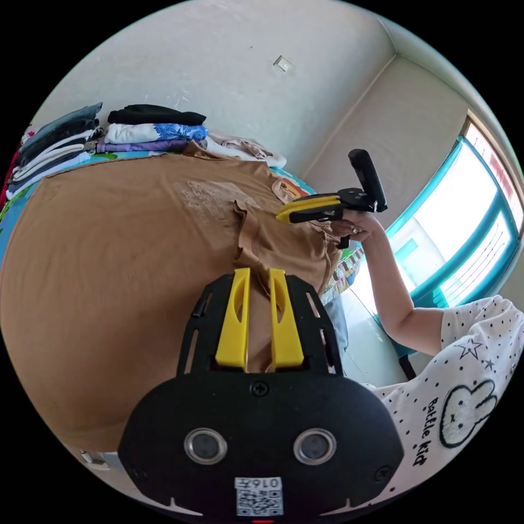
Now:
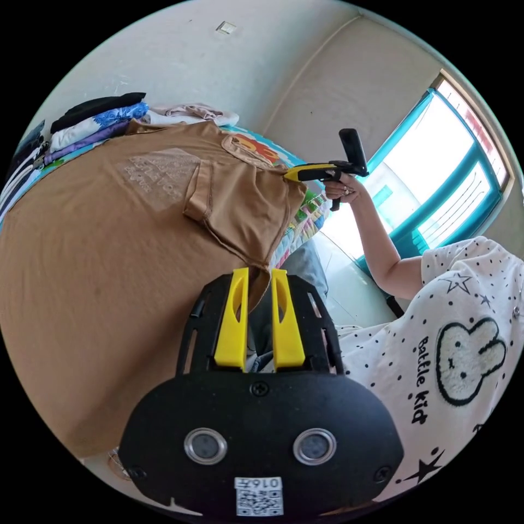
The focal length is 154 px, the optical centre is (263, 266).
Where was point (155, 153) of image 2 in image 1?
[212, 184]
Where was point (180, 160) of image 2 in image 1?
[236, 198]
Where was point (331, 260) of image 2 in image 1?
[351, 312]
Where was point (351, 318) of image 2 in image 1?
[362, 375]
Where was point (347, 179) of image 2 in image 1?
moved
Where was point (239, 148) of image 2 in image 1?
[287, 194]
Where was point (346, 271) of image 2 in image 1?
[364, 325]
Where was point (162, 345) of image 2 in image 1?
hidden
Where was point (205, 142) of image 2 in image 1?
[257, 182]
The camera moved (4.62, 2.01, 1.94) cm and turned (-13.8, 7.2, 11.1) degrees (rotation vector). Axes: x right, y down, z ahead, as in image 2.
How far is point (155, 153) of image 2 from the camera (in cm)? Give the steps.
Same point in image 1: (212, 184)
Lens distortion: too large to triangulate
Depth by eye ≈ 26.5 cm
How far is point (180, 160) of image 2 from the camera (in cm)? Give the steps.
Same point in image 1: (236, 198)
Lens distortion: too large to triangulate
Depth by eye ≈ 28.2 cm
